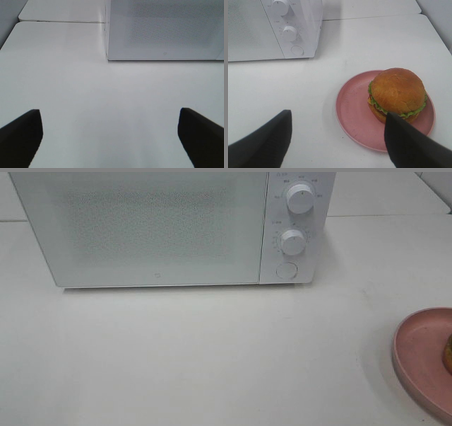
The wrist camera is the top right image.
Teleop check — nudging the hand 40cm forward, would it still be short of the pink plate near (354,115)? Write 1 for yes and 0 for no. 0
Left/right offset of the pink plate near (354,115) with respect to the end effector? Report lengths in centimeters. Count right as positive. 3.8
